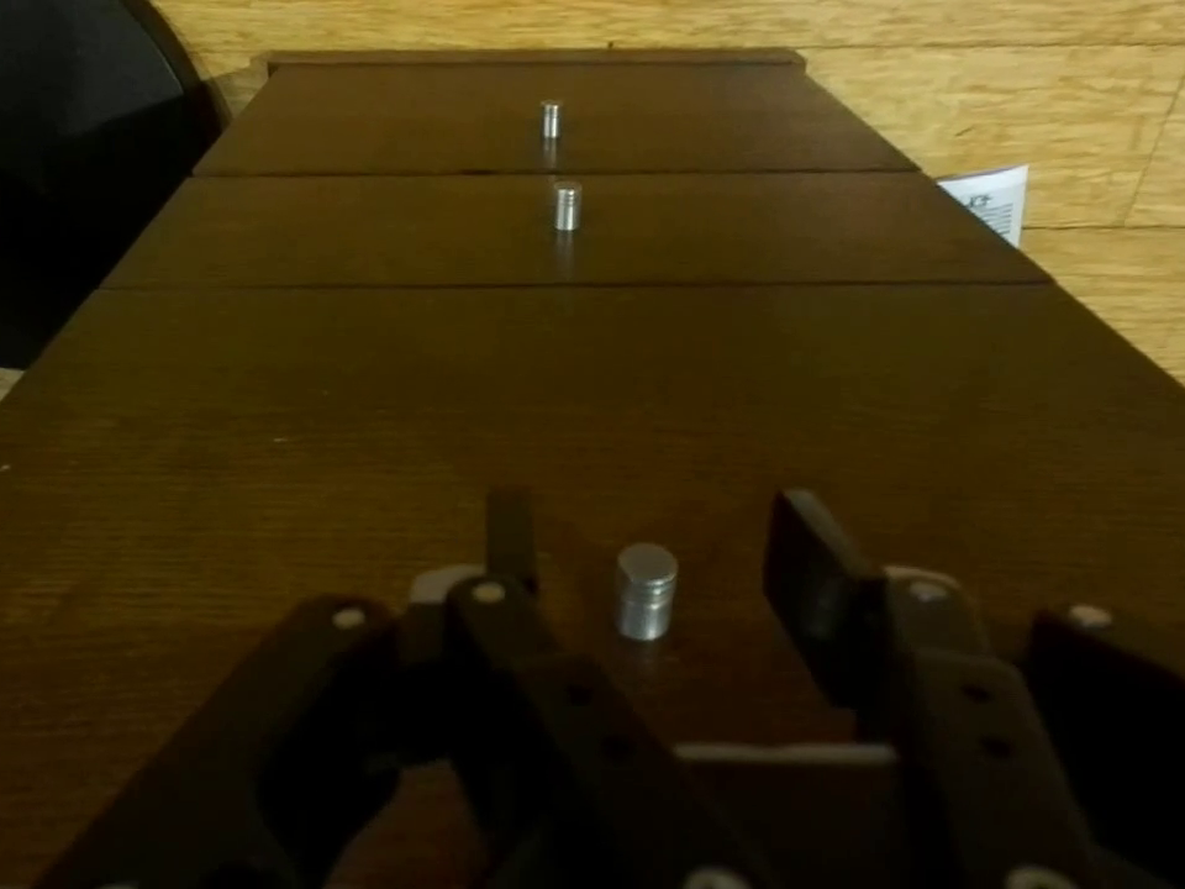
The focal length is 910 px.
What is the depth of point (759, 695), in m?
0.17
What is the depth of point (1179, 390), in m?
0.27
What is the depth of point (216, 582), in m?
0.20
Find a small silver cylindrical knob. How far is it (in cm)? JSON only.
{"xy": [648, 566], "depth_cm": 18.4}
